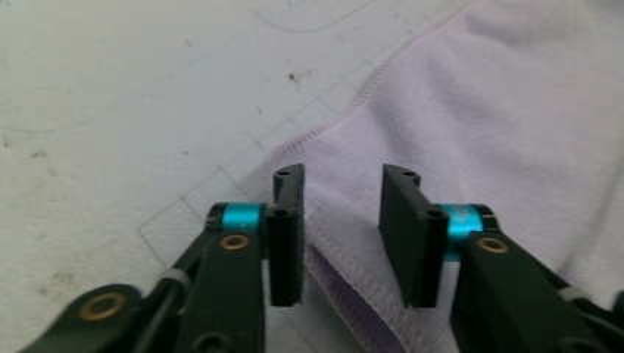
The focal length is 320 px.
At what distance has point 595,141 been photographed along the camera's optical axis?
0.17 metres

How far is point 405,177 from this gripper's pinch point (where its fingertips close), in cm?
2.7

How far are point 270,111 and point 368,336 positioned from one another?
0.341 feet

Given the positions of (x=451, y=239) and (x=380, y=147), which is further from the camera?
(x=380, y=147)

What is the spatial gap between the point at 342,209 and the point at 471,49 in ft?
0.47

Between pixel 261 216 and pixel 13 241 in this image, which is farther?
pixel 13 241

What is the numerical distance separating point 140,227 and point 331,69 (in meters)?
0.12

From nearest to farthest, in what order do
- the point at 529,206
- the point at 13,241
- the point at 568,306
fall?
the point at 568,306 → the point at 13,241 → the point at 529,206

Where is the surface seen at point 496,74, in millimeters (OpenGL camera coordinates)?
(106, 59, -183)

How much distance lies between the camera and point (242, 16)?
17.8 centimetres

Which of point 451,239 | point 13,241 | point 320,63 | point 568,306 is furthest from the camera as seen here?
point 320,63

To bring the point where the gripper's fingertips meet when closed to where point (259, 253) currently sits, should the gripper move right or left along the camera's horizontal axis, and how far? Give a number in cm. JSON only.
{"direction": "left", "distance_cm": 2.1}

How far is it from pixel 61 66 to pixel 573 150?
25.5 cm

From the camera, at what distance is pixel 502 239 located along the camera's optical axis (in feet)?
0.23

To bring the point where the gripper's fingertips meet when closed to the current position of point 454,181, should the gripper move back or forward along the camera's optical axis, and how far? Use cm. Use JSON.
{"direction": "forward", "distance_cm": 2.2}

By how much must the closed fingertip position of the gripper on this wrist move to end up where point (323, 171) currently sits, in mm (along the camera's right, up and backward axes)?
(-5, 10, -13)

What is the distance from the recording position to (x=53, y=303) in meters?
0.11

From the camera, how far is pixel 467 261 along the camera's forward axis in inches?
2.73

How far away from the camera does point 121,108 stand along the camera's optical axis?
14.2 cm

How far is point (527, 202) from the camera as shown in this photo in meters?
0.14

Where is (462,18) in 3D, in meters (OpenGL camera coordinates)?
(0.095, 0.100, -0.200)

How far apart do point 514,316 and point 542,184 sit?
12.1 centimetres

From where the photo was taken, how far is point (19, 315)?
103 mm

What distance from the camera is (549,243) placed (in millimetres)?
126

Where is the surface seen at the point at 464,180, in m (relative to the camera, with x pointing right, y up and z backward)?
(0.067, -0.002, -0.141)

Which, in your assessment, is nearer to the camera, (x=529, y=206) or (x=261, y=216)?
(x=261, y=216)

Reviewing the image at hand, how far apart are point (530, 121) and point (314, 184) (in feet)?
0.42
